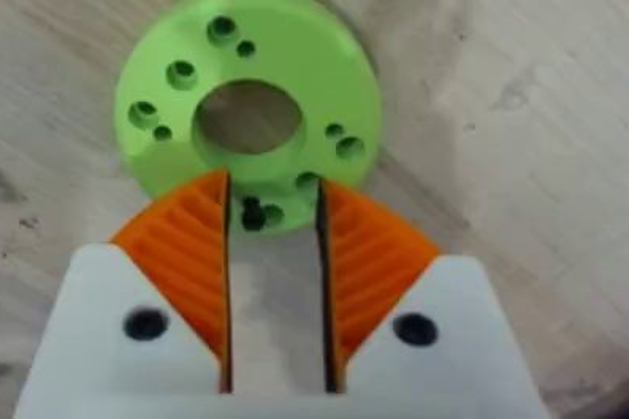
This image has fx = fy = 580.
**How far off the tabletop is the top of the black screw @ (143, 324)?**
Approx. 0.122 meters

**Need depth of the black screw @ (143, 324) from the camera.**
Approx. 0.097 meters

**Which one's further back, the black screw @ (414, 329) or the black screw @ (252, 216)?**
The black screw @ (252, 216)

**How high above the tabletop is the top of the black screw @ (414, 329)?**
Approx. 0.125 meters

